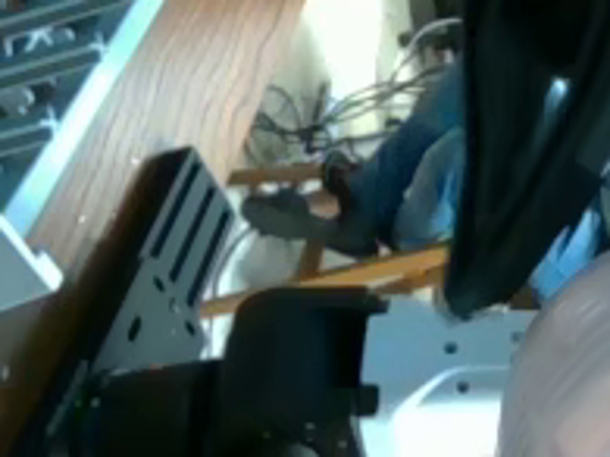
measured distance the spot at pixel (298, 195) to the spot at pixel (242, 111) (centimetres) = 143.2
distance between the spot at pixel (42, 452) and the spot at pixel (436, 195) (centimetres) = 150.8
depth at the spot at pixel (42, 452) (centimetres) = 47.4
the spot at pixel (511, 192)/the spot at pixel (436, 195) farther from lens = spot at pixel (436, 195)
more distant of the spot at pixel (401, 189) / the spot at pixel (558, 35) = spot at pixel (401, 189)
